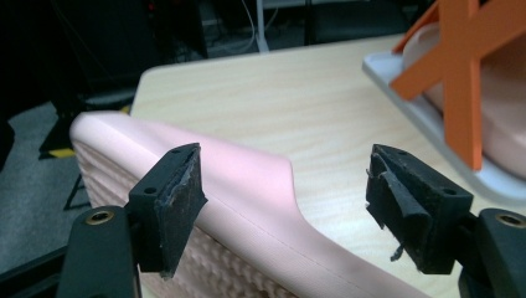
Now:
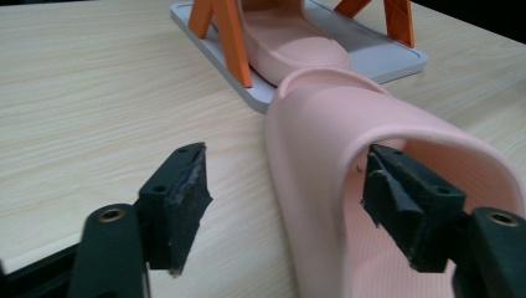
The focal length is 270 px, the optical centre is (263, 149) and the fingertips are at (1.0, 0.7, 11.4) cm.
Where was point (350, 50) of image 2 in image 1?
out of view
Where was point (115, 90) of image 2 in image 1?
[331, 151]
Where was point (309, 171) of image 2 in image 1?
out of view
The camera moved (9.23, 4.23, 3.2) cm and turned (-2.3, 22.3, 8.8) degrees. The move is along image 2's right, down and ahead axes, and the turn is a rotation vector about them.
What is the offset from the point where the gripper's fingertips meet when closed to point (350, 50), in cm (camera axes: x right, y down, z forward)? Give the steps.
In image 1: out of view, so can't triangulate
Depth by eye ≈ 32.3 cm
Right of the camera = (x - centre x) * depth / focal length = (350 - 263) * 32.3 / 270 = 10.4 cm
Down from the camera = (y - centre y) * depth / focal length = (50 - 149) * 32.3 / 270 = -11.8 cm
From the fingertips = (right, down, depth) - fingertips = (10.4, -11.8, 32.3) - (1.0, 0.7, 11.4) = (9.4, -12.5, 20.9) cm
If I closed now, would that point be between the fingertips? no
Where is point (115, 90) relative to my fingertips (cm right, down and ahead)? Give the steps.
In image 1: (331, 151)
Lens distortion: small
With the camera's turn undone = (331, 151) rotated by (2.3, -22.3, -8.8) degrees = (223, 138)
Disparity in x = 223 - 115 = 108 px
Pixels from centre = 223 - 263 = -40 px
Depth = (focal length * move right - pixels from centre * move ahead) / disparity = (270 * 9.23 - (-40) * 3.2) / 108 = (2492.1 - (-128)) / 108 = 2620.1 / 108 = 24.3 cm
Right of the camera = (x - centre x) * depth / focal length = (115 - 263) * 24.3 / 270 = -13.3 cm
Down from the camera = (y - centre y) * depth / focal length = (90 - 149) * 24.3 / 270 = -5.3 cm
From the fingertips = (right, down, depth) - fingertips = (-13.3, -5.3, 24.3) - (1.0, 0.7, 11.4) = (-14.3, -6.0, 12.9) cm
If I closed now, would that point be between the fingertips? no
